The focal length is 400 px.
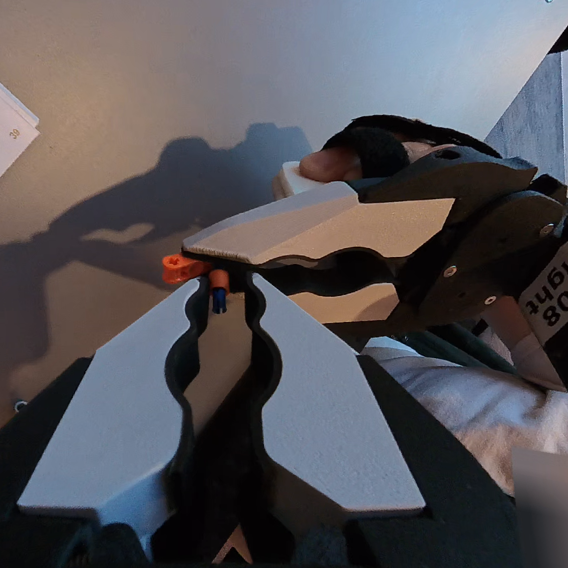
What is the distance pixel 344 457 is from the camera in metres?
0.071

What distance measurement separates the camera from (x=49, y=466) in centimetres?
6.3

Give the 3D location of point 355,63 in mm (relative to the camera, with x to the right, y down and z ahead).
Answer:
(46, -155, 313)

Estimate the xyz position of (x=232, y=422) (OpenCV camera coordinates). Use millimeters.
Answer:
(-43, 111, 308)

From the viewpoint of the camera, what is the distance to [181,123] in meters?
0.232

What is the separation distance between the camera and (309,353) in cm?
9.6

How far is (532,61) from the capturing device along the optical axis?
1.586 feet

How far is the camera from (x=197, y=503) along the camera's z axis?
0.977 feet

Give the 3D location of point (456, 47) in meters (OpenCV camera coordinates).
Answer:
(0.140, -0.197, 0.387)

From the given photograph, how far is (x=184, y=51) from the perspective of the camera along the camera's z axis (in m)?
0.224

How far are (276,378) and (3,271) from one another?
17.3 centimetres

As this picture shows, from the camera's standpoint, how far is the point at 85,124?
7.78 inches

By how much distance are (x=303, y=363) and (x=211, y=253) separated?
0.067 metres

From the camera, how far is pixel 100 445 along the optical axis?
6.8 centimetres
